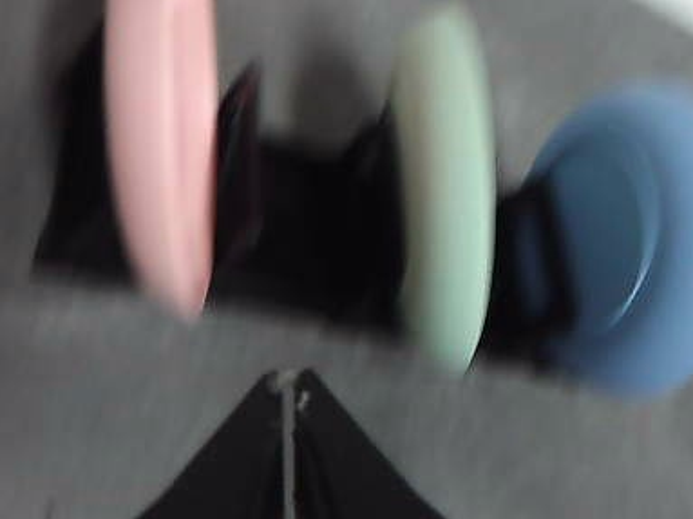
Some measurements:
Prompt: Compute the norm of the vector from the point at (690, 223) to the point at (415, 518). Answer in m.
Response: That's roughly 0.394 metres.

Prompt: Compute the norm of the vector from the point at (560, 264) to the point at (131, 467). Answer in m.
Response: That's roughly 0.283 metres.

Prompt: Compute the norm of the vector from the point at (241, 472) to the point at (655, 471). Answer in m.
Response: That's roughly 0.598 metres.

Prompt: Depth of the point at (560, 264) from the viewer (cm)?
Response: Somewhere near 51.9 centimetres.

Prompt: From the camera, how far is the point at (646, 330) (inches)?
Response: It's about 18.0 inches away.

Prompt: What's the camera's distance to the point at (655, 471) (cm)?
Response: About 62.8 centimetres.

